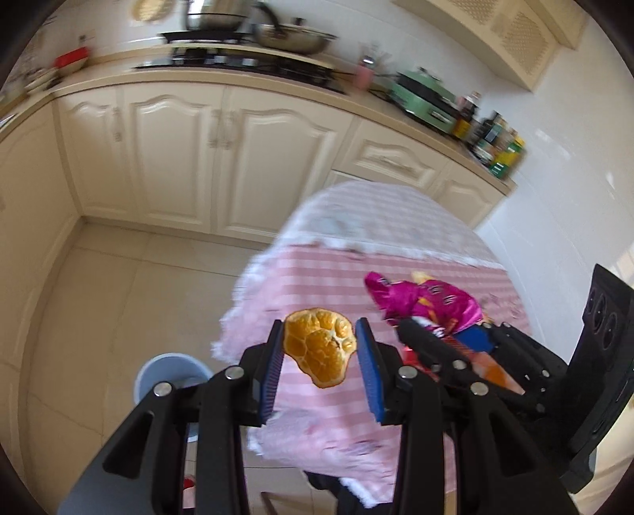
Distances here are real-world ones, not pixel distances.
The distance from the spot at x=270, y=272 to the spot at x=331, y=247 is 86 mm.
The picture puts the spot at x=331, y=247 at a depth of 319 mm.
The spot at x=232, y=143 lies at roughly 688 mm from the camera.
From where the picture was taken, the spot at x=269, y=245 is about 1116 mm away.
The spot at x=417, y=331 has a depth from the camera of 128 mm.
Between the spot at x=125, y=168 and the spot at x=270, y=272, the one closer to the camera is the spot at x=270, y=272.
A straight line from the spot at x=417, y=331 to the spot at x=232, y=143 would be 786 mm long.
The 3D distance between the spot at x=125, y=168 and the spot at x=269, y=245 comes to 748 mm.
